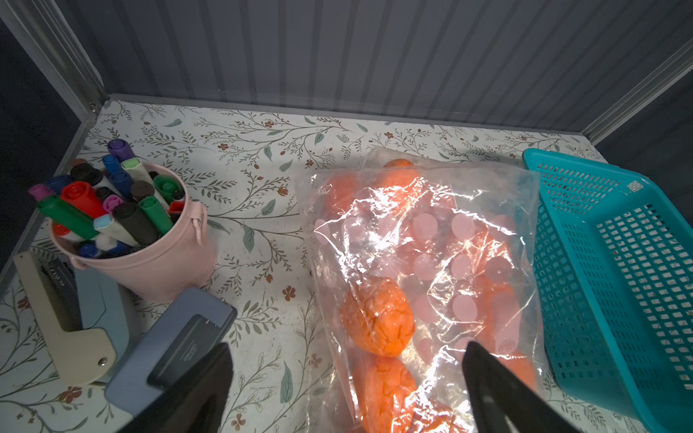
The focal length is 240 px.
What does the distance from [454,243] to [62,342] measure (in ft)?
1.172

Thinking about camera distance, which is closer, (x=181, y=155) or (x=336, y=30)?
(x=181, y=155)

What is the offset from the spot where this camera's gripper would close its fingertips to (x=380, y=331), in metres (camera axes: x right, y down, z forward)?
(0.026, 0.032, 0.090)

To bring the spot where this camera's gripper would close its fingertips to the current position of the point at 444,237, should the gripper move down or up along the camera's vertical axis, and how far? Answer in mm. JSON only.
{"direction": "up", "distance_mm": 31}

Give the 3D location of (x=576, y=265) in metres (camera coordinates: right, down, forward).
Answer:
(0.275, 0.055, 0.291)

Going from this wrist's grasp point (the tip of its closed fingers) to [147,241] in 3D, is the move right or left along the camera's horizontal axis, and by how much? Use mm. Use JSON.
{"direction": "left", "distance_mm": 157}

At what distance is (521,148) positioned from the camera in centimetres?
58.1

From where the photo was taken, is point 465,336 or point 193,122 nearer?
point 465,336

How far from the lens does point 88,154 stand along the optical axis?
34.6cm

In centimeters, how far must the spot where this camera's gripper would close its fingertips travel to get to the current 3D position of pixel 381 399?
11.5

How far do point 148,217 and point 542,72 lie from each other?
2.463 ft

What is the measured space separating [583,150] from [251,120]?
823 mm

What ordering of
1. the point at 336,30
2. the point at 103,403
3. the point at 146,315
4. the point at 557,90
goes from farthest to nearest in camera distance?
the point at 557,90 > the point at 336,30 > the point at 146,315 > the point at 103,403

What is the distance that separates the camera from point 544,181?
1.405ft

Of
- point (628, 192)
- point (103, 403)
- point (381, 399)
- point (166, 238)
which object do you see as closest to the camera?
point (381, 399)

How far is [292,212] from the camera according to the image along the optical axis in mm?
366

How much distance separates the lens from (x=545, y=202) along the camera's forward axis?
1.108 feet

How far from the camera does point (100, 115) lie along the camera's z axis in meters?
0.380

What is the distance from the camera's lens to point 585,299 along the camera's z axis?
10.83 inches

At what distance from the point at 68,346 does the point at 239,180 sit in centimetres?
24.0

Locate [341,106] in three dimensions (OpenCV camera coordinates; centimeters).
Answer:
(-1.0, -22.4, 53.4)

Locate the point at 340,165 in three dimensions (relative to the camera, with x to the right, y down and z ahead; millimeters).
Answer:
(-11, -84, 433)

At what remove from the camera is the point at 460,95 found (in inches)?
21.98

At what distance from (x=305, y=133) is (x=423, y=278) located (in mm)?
341

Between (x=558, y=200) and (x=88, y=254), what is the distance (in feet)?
2.161

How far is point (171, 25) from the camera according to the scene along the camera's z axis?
0.370 meters

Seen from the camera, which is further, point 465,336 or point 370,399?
point 465,336
